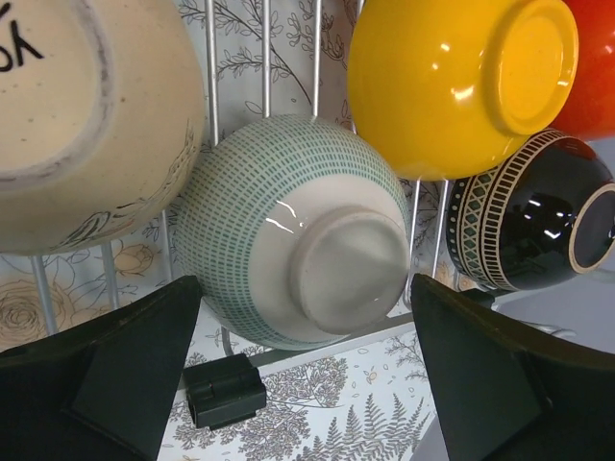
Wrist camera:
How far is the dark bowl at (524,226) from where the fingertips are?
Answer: About 13.8 cm.
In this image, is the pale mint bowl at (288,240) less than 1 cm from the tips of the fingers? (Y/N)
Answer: N.
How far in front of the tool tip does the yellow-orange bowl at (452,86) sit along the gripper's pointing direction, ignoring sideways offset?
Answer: About 6.2 cm.
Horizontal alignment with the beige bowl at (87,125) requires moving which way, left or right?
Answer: Left.
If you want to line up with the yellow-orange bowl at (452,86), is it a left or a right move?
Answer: Right.
